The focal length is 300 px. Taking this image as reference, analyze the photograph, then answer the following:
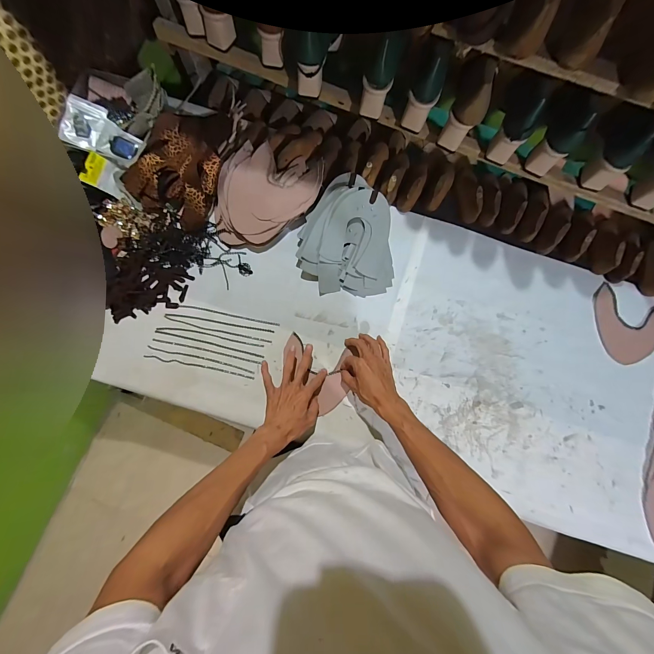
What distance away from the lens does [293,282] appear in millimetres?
675

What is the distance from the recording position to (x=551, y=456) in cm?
63.6

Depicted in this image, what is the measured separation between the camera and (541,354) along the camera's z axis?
0.668 m

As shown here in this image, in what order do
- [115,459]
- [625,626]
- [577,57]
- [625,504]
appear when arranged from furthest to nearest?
[115,459]
[625,504]
[577,57]
[625,626]

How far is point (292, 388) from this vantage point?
56.4 centimetres

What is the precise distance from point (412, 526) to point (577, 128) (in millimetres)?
700

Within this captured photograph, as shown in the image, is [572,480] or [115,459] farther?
[115,459]

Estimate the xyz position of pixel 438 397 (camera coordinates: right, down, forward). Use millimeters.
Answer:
(241, 152, 647)

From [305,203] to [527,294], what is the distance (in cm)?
54.9

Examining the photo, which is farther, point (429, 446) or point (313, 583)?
point (429, 446)

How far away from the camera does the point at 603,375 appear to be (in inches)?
26.01

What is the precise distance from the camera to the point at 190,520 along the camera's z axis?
1.138 ft

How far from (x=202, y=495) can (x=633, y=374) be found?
894mm

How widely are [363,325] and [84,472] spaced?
1489 mm

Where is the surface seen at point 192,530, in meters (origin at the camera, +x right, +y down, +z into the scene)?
(-0.154, 0.232, 0.341)

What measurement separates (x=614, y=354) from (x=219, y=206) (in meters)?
0.951

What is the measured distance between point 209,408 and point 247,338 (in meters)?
0.166

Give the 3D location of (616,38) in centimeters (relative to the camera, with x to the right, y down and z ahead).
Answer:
(42.0, -41.8, 43.3)

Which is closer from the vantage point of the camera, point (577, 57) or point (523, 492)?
point (577, 57)

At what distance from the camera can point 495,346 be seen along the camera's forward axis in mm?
663

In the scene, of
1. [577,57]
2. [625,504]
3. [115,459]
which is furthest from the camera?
[115,459]

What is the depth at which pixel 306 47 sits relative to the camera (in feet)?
1.755

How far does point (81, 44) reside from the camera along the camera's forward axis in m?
0.705
